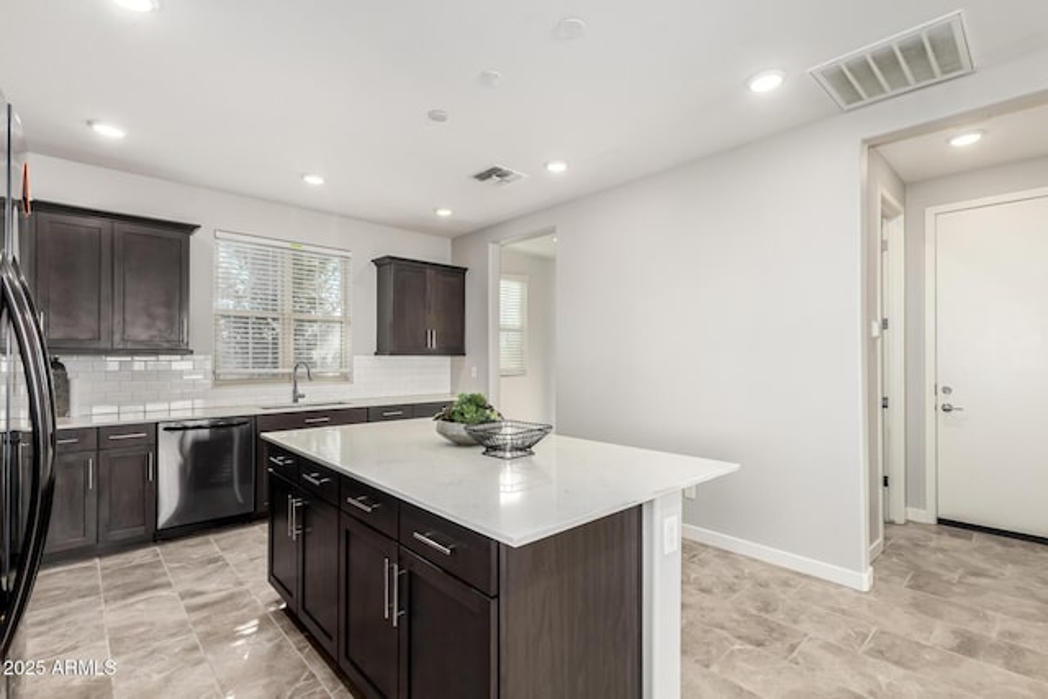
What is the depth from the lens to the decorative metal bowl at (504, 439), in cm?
223.2
